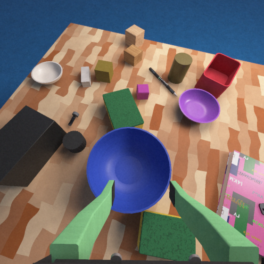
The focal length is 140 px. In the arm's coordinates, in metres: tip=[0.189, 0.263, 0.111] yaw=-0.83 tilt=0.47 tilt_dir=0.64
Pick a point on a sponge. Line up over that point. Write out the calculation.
Sponge: at (165, 236)
Spot straight below the gripper: (134, 190)
Offset right in the picture ≈ 0.048 m
Offset up in the picture ≈ -0.068 m
Picture right, in the arm's axes = (cos(yaw), sin(yaw)) = (cos(-0.83), sin(-0.83)) = (0.675, -0.738)
Picture up, in the arm's axes = (-sin(yaw), cos(yaw)) = (0.738, 0.675)
Move = offset right × picture right + offset up × picture up = 0.048 × (0.675, -0.738) + (-0.068) × (0.738, 0.675) = (-0.018, -0.081) m
Target = tip + move = (0.189, 0.263) + (-0.018, -0.081) = (0.171, 0.182) m
Distance to move = √((-0.018)² + (-0.081)²) = 0.083 m
Already lined up (within 0.02 m)? 0.083 ≥ 0.02, so no
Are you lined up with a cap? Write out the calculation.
Cap: at (74, 141)
Spot straight below the gripper: (134, 190)
Offset right in the picture ≈ -0.128 m
Offset up in the picture ≈ 0.094 m
Picture right, in the arm's axes = (cos(yaw), sin(yaw)) = (cos(-0.83), sin(-0.83)) = (0.675, -0.738)
Picture up, in the arm's axes = (-sin(yaw), cos(yaw)) = (0.738, 0.675)
Move = offset right × picture right + offset up × picture up = -0.128 × (0.675, -0.738) + 0.094 × (0.738, 0.675) = (-0.017, 0.158) m
Target = tip + move = (0.189, 0.263) + (-0.017, 0.158) = (0.172, 0.421) m
Distance to move = √((-0.017)² + 0.158²) = 0.159 m
Lined up (within 0.02 m)? 0.159 ≥ 0.02, so no
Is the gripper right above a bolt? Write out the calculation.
Bolt: at (73, 118)
Spot straight below the gripper: (134, 190)
Offset right in the picture ≈ -0.147 m
Offset up in the picture ≈ 0.160 m
Picture right, in the arm's axes = (cos(yaw), sin(yaw)) = (cos(-0.83), sin(-0.83)) = (0.675, -0.738)
Picture up, in the arm's axes = (-sin(yaw), cos(yaw)) = (0.738, 0.675)
Move = offset right × picture right + offset up × picture up = -0.147 × (0.675, -0.738) + 0.160 × (0.738, 0.675) = (0.019, 0.216) m
Target = tip + move = (0.189, 0.263) + (0.019, 0.216) = (0.208, 0.479) m
Distance to move = √(0.019² + 0.216²) = 0.217 m
Lined up (within 0.02 m)? 0.217 ≥ 0.02, so no
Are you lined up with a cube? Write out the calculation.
Cube: at (142, 91)
Spot straight below the gripper: (134, 190)
Offset right in the picture ≈ 0.019 m
Offset up in the picture ≈ 0.232 m
Picture right, in the arm's axes = (cos(yaw), sin(yaw)) = (cos(-0.83), sin(-0.83)) = (0.675, -0.738)
Picture up, in the arm's axes = (-sin(yaw), cos(yaw)) = (0.738, 0.675)
Move = offset right × picture right + offset up × picture up = 0.019 × (0.675, -0.738) + 0.232 × (0.738, 0.675) = (0.184, 0.143) m
Target = tip + move = (0.189, 0.263) + (0.184, 0.143) = (0.373, 0.406) m
Distance to move = √(0.184² + 0.143²) = 0.233 m
Lined up (within 0.02 m)? 0.233 ≥ 0.02, so no
